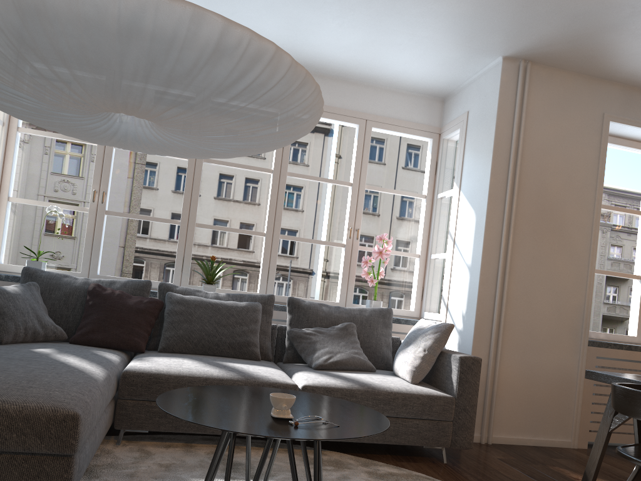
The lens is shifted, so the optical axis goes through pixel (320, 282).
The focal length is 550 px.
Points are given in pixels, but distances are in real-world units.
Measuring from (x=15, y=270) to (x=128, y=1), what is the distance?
10.8 feet

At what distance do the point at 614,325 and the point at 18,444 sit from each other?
58297 millimetres

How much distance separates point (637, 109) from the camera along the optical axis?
14.1ft

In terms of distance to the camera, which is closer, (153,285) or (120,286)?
(120,286)

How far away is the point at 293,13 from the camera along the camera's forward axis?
3.75 meters

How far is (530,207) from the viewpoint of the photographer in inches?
160

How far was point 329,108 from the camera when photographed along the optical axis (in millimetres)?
4699

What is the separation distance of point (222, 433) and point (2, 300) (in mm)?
1955

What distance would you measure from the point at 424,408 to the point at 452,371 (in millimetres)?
305

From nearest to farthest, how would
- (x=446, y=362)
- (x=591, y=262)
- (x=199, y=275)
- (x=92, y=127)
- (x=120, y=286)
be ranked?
(x=92, y=127) < (x=446, y=362) < (x=120, y=286) < (x=591, y=262) < (x=199, y=275)

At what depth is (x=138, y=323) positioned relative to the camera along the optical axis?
3525 mm

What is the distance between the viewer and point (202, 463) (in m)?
2.74

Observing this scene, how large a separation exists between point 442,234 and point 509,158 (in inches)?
1036

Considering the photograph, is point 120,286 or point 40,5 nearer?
point 40,5

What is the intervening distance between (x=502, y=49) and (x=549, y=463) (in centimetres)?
285

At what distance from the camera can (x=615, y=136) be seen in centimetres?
453

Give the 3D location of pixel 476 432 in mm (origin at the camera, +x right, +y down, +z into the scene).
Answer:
(1118, 1075, 3961)

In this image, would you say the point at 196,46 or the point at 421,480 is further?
the point at 421,480

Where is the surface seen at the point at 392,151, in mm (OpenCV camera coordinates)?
(7093, -12885, 54779)

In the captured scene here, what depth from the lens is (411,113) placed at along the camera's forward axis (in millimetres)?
4879

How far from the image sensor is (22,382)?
2.14 metres

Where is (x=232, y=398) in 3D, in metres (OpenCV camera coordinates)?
(-0.34, 0.44, 2.11)

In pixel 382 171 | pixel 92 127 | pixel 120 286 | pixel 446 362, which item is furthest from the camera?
pixel 382 171
